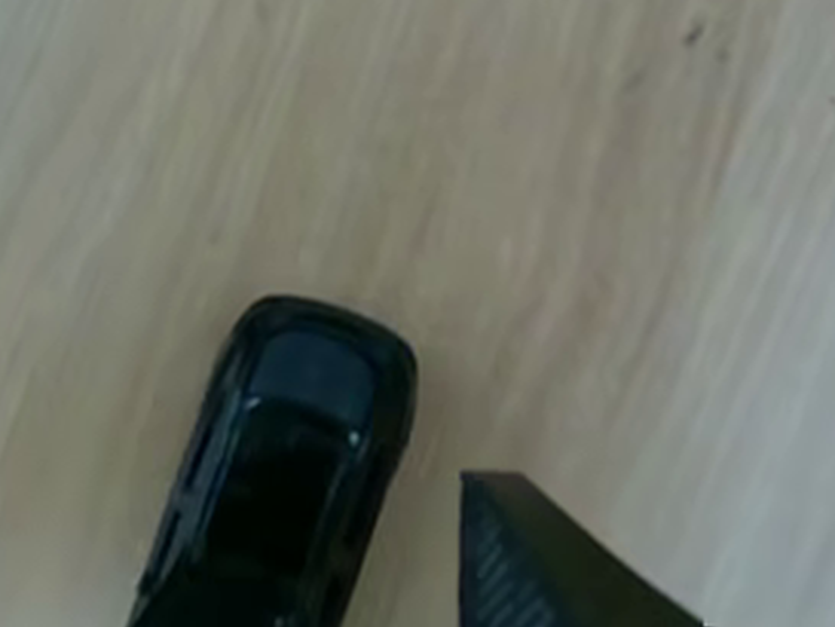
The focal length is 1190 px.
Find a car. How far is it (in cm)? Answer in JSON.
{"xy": [267, 542], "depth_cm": 15.4}
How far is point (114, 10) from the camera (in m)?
0.18
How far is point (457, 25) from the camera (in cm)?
17.9
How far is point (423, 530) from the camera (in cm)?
17.2
